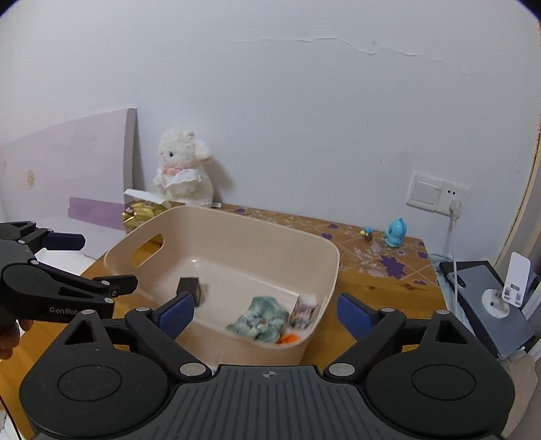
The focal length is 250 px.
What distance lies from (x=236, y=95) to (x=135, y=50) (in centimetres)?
37.5

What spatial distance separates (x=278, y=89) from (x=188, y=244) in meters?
0.396

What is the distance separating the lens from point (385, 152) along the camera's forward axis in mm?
523

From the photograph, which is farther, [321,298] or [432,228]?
[432,228]

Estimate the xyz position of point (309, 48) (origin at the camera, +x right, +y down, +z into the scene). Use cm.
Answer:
(8.8, -42.1, 44.0)

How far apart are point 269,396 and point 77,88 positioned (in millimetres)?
1066

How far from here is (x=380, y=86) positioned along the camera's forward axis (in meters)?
0.447

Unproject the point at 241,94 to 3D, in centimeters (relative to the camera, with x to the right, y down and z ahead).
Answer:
(-6.8, -34.4, 53.6)

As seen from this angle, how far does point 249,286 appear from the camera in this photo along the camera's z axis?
1.399ft

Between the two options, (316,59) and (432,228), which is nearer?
(316,59)

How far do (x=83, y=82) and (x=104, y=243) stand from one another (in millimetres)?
609

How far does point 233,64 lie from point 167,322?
23.71 inches

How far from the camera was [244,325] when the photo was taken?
324mm

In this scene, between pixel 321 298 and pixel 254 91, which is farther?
pixel 254 91

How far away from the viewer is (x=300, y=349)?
0.728ft

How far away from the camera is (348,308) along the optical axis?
12.3 cm

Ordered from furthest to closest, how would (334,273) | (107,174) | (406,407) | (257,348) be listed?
1. (107,174)
2. (334,273)
3. (257,348)
4. (406,407)

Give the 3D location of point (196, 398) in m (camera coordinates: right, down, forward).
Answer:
(-0.016, 0.035, 0.046)

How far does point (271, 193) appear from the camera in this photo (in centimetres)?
65.6

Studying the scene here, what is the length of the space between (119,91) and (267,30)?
19.16 inches

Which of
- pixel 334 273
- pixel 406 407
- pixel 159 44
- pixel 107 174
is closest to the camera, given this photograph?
pixel 406 407

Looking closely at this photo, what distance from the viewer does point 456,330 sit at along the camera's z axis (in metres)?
0.068

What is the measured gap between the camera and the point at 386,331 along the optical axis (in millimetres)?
75
